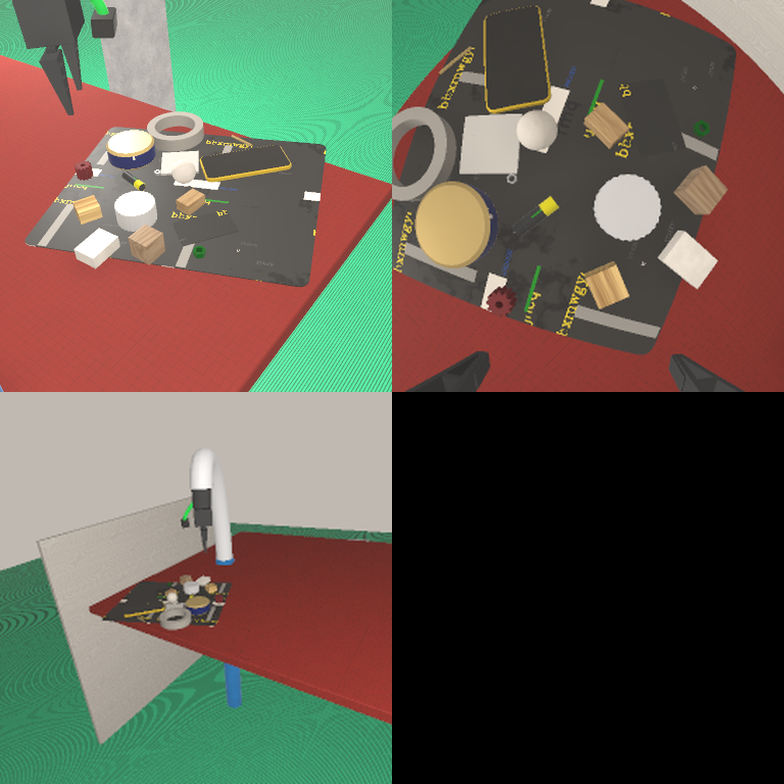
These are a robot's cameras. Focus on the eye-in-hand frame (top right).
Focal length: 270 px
Image vertical correction to aim the gripper at the cap @ column 627, row 207: Up.
the block @ column 606, row 284 left/right from fingers: Right: 24 mm.
the cube @ column 701, row 190 depth: 236 mm.
Own-frame vertical end effector shift toward the cube @ column 701, row 190: Up.
TCP to the gear @ column 503, row 298 along tool axis: 155 mm.
